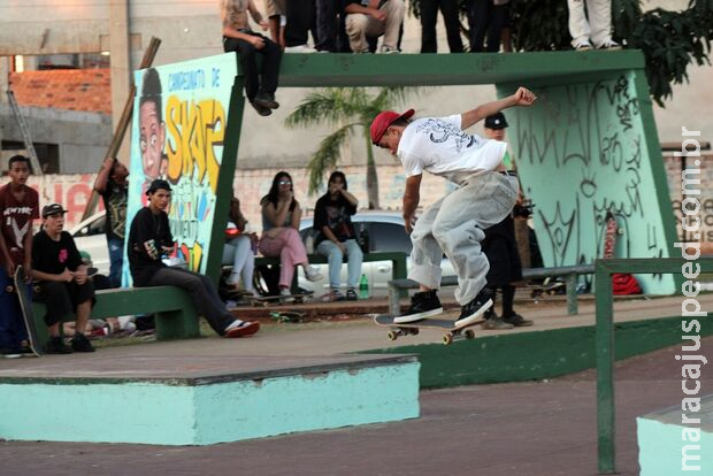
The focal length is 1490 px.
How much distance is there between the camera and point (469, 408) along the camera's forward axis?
10805 millimetres

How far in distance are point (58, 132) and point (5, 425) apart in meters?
30.8

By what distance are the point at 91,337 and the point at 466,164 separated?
6.85m

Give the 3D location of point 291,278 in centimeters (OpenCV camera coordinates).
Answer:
(-74, 46, 1698)

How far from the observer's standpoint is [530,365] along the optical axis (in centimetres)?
1300

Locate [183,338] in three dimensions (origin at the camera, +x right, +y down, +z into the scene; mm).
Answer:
(-1644, 956, 14188)

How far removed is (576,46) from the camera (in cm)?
1630

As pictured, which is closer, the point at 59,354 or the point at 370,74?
the point at 59,354

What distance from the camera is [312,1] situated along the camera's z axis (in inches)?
608

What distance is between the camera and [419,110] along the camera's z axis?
33812mm

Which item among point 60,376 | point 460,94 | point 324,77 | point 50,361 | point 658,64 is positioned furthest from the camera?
point 460,94

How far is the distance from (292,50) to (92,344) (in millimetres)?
3775

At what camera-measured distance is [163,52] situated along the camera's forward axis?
3650 centimetres

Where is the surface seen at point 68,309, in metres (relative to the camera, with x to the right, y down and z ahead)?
(-2.49, 0.62, 12.88)

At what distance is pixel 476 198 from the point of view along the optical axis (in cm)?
962

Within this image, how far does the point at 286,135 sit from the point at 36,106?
8.31 m

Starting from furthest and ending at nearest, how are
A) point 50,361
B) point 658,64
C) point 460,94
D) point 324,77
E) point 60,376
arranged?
point 460,94 > point 658,64 > point 324,77 > point 50,361 > point 60,376

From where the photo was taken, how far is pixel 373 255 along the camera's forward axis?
59.3 feet

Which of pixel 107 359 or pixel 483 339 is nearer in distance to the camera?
pixel 107 359

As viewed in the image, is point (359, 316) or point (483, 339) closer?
point (483, 339)

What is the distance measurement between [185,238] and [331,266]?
8.54 ft

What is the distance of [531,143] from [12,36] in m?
20.8

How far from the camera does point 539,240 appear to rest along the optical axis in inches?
715
